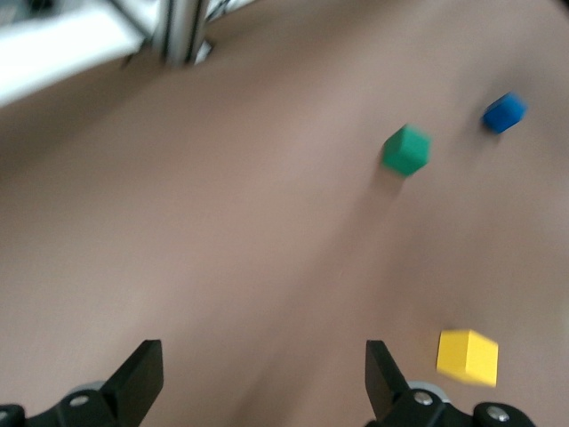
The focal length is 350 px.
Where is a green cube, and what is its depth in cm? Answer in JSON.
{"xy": [406, 149], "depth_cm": 48.5}
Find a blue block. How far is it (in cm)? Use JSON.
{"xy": [504, 113], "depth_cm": 65.4}
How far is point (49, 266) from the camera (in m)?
0.313
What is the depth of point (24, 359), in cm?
28.5
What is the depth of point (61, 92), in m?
0.366
